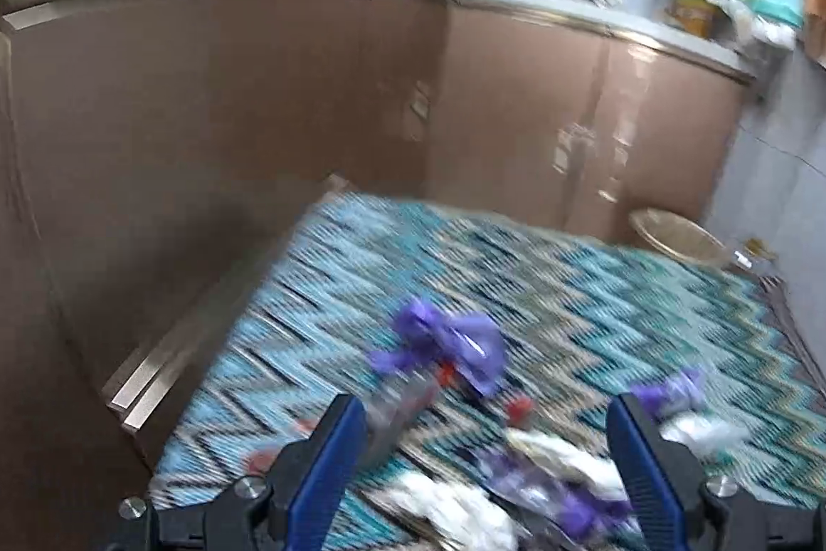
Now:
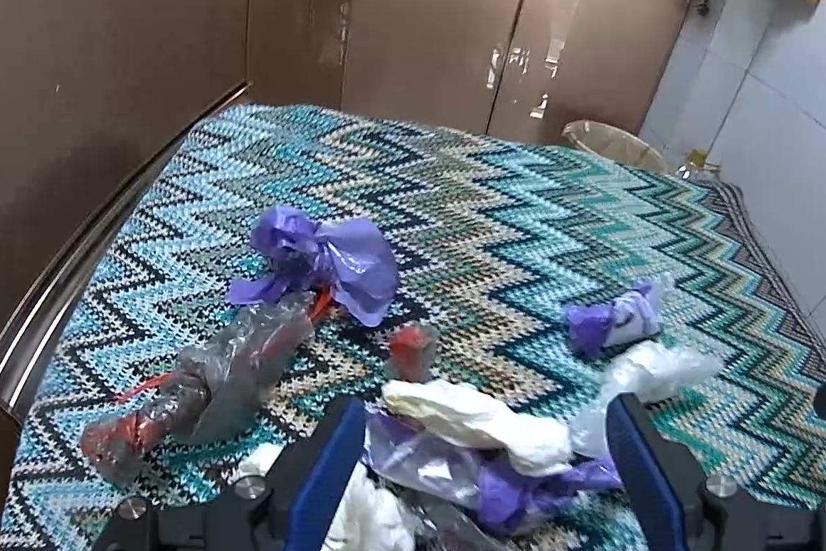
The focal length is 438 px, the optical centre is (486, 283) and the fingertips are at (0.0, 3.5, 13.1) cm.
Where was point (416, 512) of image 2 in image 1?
[520, 523]
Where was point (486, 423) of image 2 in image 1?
[576, 461]
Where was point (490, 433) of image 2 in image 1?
[577, 468]
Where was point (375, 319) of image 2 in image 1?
[486, 389]
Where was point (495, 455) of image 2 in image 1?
[578, 486]
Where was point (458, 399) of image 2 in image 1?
[556, 445]
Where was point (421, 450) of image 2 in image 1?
[529, 480]
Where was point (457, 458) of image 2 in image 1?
[553, 486]
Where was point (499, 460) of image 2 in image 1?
[580, 489]
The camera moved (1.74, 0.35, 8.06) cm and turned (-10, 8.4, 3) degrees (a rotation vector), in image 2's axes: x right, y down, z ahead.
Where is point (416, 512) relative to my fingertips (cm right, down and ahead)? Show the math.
In image 1: (520, 523)
Lens distortion: too large to triangulate
Estimated depth ~ 14.7 cm
Right of the camera ~ -2.6 cm
Down from the camera ~ 8.6 cm
From the fingertips = (right, down, depth) - fingertips = (-2.6, 8.6, 14.7) - (0.0, 3.5, 13.1) = (-2.6, 5.1, 1.6) cm
Would closing now pinch that exact spot? no
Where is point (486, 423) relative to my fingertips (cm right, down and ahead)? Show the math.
In image 1: (576, 461)
Lens distortion: too large to triangulate
Estimated depth ~ 14.7 cm
Right of the camera ~ 0.0 cm
Down from the camera ~ 4.9 cm
From the fingertips = (right, down, depth) - fingertips = (0.0, 4.9, 14.7) - (0.0, 3.5, 13.1) = (0.0, 1.4, 1.6) cm
Would closing now pinch that exact spot? no
